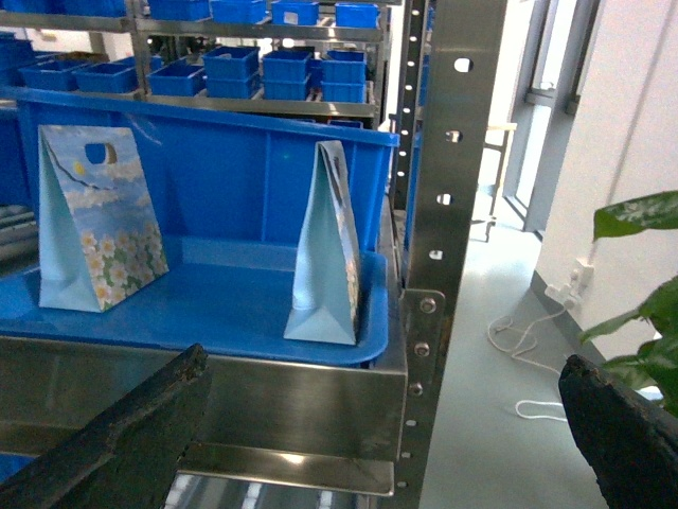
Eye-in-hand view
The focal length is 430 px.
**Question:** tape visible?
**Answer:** no

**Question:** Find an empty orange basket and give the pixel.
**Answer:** no empty orange basket in view

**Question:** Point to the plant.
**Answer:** column 646, row 306

